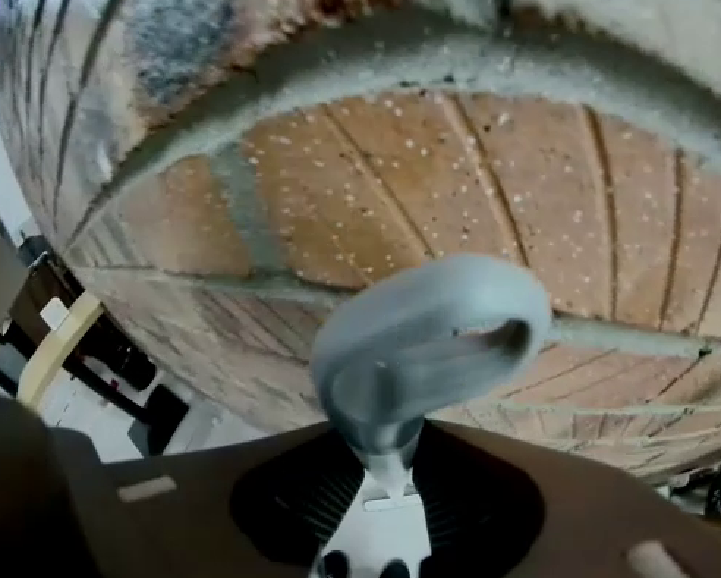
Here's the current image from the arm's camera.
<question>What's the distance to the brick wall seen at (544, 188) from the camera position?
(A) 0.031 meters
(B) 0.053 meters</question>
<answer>A</answer>
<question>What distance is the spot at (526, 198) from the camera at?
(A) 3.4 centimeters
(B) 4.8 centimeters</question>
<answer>A</answer>
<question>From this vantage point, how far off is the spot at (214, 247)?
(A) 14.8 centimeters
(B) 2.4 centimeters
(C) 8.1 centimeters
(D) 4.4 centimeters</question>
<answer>C</answer>
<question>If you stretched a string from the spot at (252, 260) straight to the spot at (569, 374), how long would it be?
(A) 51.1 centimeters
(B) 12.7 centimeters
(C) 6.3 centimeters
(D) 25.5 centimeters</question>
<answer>B</answer>
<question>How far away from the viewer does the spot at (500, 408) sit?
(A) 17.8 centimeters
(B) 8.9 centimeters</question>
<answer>B</answer>
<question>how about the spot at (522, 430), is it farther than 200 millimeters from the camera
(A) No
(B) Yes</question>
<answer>A</answer>
